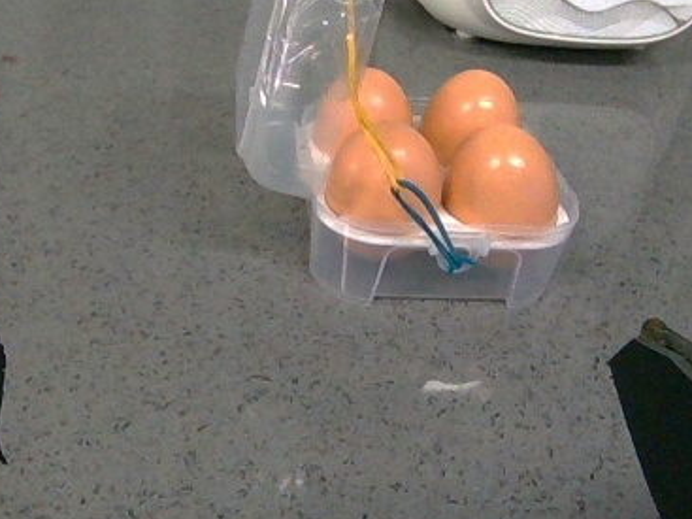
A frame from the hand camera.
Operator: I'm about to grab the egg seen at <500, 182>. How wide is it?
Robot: 0.039 metres.
